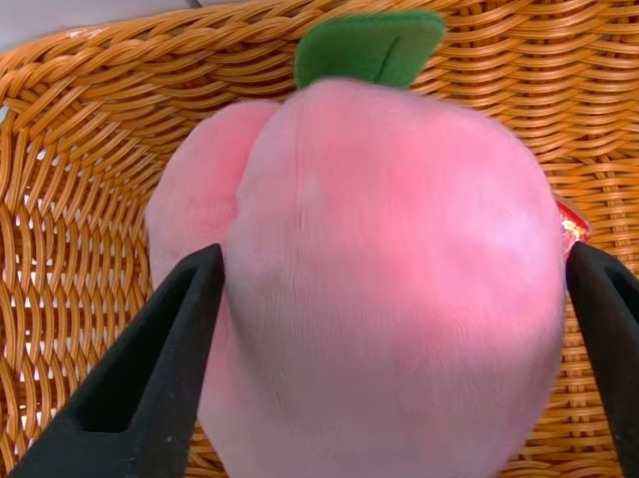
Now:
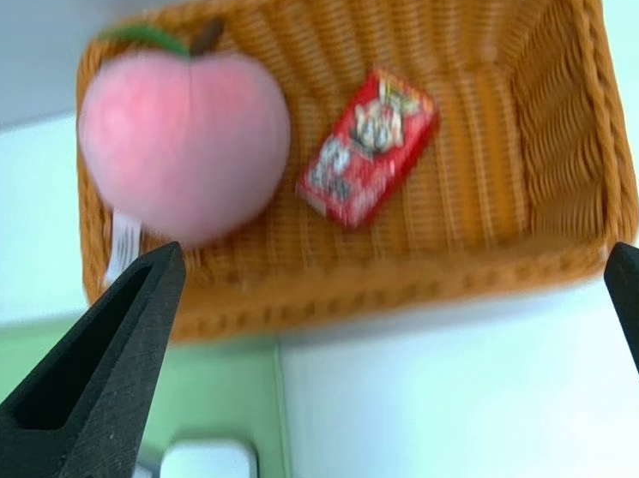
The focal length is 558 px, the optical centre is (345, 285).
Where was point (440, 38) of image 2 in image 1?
[588, 107]
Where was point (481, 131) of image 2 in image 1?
[634, 259]
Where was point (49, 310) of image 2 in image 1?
out of view
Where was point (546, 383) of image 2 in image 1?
out of view
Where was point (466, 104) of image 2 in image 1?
[609, 210]
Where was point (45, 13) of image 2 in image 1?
out of view
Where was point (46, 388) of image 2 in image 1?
on the gripper
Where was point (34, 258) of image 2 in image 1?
out of view
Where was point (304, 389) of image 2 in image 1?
out of view
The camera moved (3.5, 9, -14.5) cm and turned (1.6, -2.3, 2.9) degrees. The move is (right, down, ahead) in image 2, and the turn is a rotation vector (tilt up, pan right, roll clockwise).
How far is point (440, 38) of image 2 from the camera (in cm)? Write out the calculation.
Match in image 1: (588, 107)
Lens distortion: small
Without the rotation = (588, 107) rotated by (-1.6, 2.3, -2.9) degrees = (604, 108)
Shift in x = 604 − 440 = 164 px
Pixels from centre = 604 − 345 = 259 px
Depth = (focal length × move right − pixels from centre × move ahead) ÷ shift = (558 × 3.5 − 259 × (-14.5)) ÷ 164 = (1953 − (-3755.5)) ÷ 164 = 5708.5 ÷ 164 = 34.8 cm
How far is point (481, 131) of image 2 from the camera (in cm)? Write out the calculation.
Match in image 1: (634, 259)
Lens distortion: small
Without the rotation = (634, 259) rotated by (-1.6, 2.3, -2.9) degrees = (661, 259)
Shift in x = 661 − 481 = 180 px
Pixels from centre = 661 − 345 = 316 px
Depth = (focal length × move right − pixels from centre × move ahead) ÷ shift = (558 × 3.5 − 316 × (-14.5)) ÷ 180 = (1953 − (-4582)) ÷ 180 = 6535 ÷ 180 = 36.3 cm
